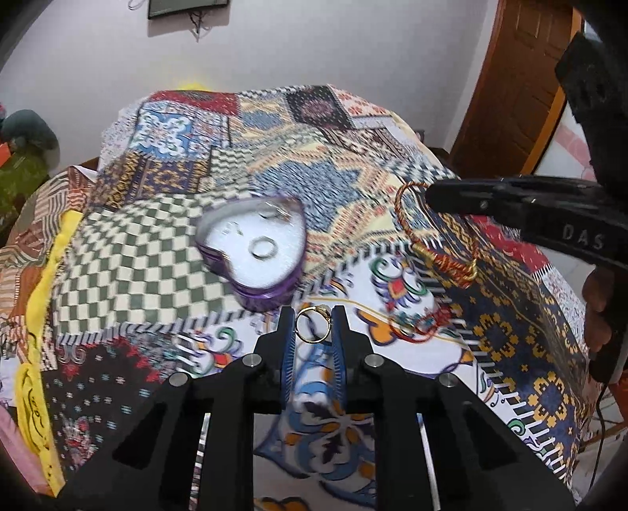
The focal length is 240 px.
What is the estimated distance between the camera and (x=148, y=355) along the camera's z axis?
5.57 inches

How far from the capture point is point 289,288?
0.184 metres

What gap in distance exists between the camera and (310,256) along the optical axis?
8.68 inches

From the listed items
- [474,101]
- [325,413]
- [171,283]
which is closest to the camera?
[325,413]

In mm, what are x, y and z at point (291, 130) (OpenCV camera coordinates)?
(-46, -260, 460)

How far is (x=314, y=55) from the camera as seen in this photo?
3.323 feet

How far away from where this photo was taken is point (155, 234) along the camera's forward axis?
21.3cm

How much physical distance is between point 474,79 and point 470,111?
31.3cm

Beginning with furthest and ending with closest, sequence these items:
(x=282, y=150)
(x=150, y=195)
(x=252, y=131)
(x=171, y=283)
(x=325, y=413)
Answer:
(x=252, y=131) > (x=282, y=150) > (x=150, y=195) > (x=171, y=283) > (x=325, y=413)

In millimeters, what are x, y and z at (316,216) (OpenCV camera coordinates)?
(2, -40, 250)

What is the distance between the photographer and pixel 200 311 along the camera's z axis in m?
0.180

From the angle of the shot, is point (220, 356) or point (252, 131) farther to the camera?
point (252, 131)

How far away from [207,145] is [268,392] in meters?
0.454

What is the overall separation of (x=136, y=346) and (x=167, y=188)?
0.229 m

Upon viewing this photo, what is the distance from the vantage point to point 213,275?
20.2 centimetres

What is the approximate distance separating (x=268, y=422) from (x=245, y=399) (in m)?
0.083

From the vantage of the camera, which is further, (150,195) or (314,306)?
(150,195)

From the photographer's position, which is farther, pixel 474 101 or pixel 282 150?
pixel 474 101

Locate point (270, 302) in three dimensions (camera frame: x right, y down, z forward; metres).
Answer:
(-0.033, 0.035, 0.179)

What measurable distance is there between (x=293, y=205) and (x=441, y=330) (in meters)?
0.161

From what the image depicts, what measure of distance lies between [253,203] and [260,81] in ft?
4.079

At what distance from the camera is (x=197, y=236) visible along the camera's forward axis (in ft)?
0.617

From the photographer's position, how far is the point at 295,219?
0.211 metres
